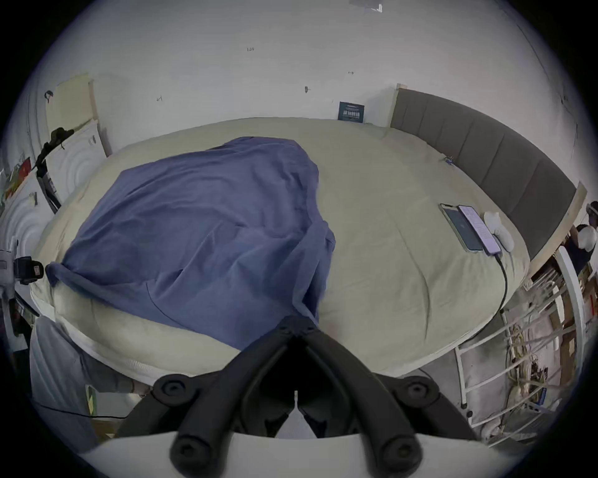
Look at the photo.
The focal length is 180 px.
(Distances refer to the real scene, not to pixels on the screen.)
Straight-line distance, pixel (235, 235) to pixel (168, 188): two hundred twenty-two millimetres.
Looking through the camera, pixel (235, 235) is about two hundred twenty-four millimetres away.
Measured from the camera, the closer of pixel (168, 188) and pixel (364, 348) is pixel (364, 348).
